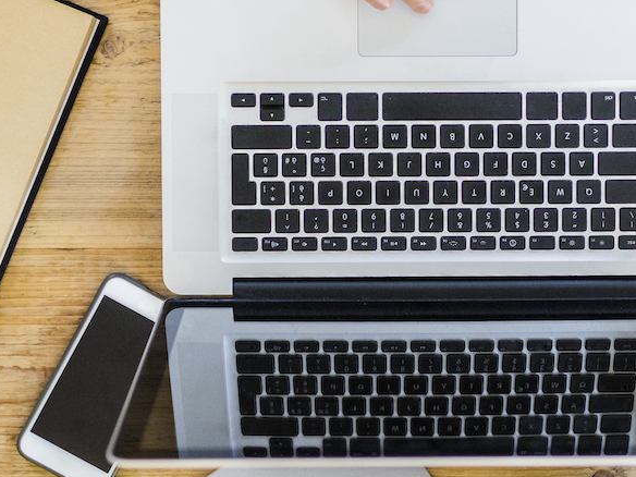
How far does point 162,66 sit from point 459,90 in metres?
0.25

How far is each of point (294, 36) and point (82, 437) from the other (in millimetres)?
397

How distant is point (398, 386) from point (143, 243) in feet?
0.88

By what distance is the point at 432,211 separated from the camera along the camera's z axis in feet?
2.35

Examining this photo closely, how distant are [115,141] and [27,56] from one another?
10cm

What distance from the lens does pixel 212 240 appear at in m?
0.75

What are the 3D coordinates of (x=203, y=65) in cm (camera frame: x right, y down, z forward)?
(-10, -15, 74)

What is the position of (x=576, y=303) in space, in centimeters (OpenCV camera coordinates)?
(22, 5, 69)

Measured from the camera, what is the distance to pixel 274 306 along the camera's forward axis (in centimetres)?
73

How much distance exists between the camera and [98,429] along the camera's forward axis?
780 millimetres

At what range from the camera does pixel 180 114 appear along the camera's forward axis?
0.74 metres

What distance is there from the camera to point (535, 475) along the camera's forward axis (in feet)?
2.45

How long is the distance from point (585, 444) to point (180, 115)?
16.9 inches

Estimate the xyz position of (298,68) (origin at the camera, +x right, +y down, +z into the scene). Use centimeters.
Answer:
(-1, -15, 73)

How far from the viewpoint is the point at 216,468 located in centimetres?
77

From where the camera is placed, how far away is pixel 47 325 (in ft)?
2.61

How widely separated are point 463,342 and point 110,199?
34 centimetres

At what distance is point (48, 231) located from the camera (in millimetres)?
795
